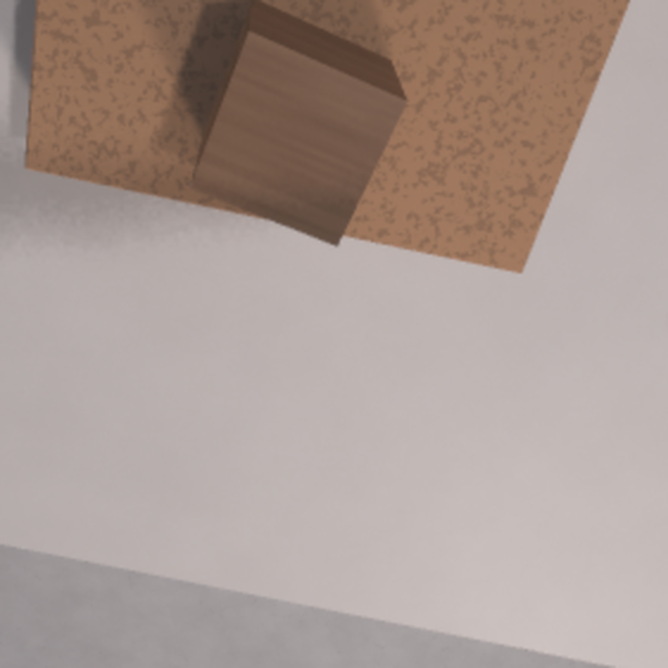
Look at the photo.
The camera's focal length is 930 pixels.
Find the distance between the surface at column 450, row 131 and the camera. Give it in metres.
~0.236 m

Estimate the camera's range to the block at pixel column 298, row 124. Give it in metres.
~0.197 m

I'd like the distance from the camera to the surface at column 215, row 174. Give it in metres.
~0.202 m

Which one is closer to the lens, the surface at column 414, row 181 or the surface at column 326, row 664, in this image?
The surface at column 414, row 181

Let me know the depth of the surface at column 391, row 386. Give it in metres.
~0.314 m

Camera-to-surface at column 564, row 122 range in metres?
~0.236 m

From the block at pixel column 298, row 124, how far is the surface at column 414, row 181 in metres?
~0.053 m

